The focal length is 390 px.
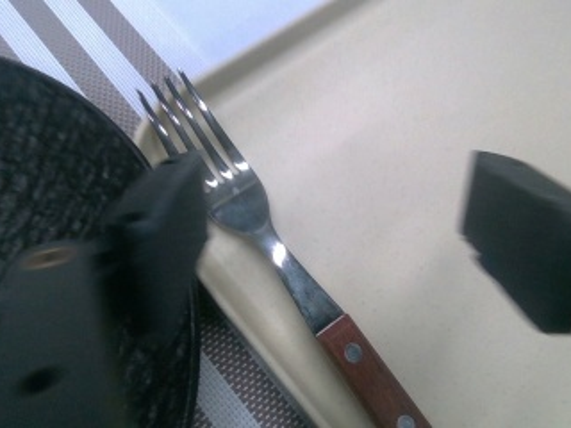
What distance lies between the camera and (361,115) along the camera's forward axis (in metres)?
0.166

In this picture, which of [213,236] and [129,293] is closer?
[129,293]

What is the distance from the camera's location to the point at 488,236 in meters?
0.087

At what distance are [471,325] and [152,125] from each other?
0.468 feet

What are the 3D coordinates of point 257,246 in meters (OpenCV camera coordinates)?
(-0.010, 0.012, 0.145)

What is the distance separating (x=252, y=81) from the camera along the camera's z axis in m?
0.167

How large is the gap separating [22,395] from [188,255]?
0.042 metres

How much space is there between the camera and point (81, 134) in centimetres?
13.5

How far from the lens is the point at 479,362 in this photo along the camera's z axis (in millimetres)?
134

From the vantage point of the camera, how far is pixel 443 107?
0.168 metres

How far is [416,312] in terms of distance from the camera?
0.458ft

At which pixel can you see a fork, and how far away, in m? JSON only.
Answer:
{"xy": [291, 268], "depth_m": 0.141}

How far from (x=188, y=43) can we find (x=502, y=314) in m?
0.173

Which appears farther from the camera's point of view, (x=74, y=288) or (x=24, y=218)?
(x=24, y=218)

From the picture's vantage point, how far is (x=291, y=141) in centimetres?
16.0

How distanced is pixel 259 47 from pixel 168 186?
0.104 meters

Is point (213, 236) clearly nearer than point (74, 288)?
No

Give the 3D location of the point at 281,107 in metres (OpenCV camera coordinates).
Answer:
(-0.002, -0.045, 0.164)
